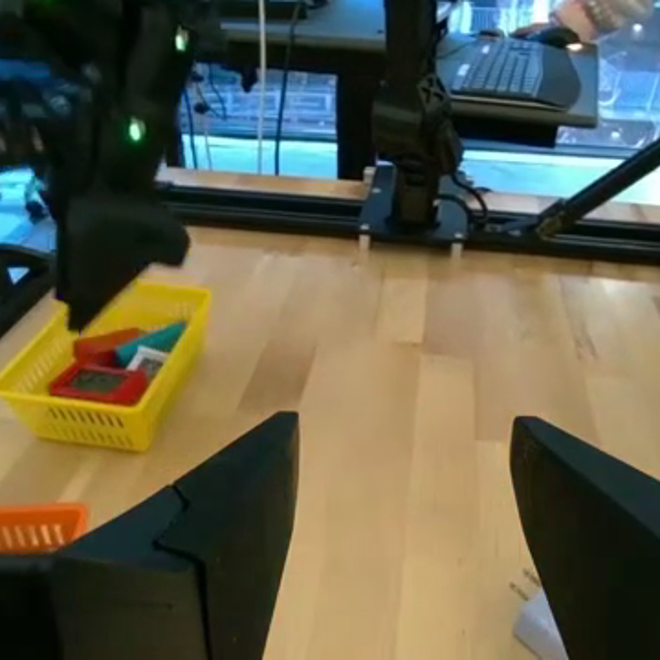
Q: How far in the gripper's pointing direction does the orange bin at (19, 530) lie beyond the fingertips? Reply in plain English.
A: Around 17.6 cm to go.
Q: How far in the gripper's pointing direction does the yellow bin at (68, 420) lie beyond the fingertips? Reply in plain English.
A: Around 27.0 cm to go.
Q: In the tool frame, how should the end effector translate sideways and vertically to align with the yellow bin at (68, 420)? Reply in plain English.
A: You'd move 20.6 cm to the left and 14.1 cm down.
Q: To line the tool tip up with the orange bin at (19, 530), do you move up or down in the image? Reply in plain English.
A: Should be down.
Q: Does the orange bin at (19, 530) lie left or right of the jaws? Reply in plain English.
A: The answer is left.
